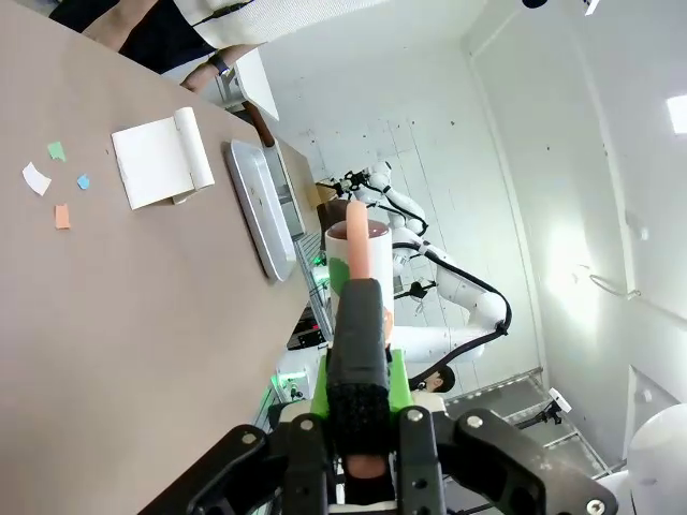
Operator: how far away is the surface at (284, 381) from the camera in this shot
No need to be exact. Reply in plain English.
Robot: Somewhere near 1.13 meters.
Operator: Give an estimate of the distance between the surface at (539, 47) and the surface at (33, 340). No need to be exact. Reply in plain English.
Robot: That's roughly 3.36 meters.
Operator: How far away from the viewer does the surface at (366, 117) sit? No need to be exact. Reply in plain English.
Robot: Depth: 4.10 meters.
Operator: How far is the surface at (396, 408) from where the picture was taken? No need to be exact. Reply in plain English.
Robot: It's roughly 0.12 meters from the lens.
